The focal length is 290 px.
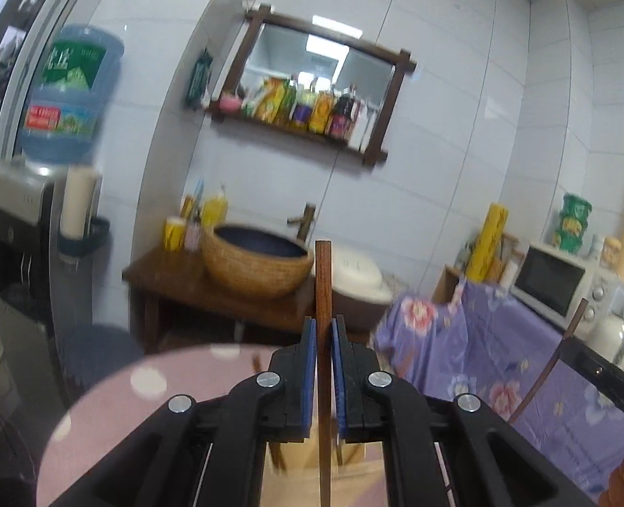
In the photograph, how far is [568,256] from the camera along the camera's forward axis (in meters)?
0.706

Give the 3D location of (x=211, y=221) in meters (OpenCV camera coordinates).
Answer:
(-0.404, -0.126, 1.092)

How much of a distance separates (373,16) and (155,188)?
47.10 inches

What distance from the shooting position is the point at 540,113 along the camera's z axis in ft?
3.221

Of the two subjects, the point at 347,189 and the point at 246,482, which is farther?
the point at 347,189

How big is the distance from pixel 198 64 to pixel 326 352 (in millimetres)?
990

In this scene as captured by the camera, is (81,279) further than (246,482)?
Yes

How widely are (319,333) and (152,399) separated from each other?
1.394 feet

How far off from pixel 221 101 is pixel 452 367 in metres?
1.345

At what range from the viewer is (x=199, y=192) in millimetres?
1112

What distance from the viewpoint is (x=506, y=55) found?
1.033 meters

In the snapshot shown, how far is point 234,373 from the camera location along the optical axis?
521mm

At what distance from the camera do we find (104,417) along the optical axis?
292 mm

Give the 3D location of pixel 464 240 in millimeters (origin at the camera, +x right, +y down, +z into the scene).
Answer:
(779, -64, 1318)

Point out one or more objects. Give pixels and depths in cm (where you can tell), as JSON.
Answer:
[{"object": "desk", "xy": [104, 410], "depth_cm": 30.5}, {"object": "mirror", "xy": [319, 65]}]

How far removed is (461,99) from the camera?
1.109m

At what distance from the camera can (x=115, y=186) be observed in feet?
2.359

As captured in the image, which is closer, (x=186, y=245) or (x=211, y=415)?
(x=211, y=415)
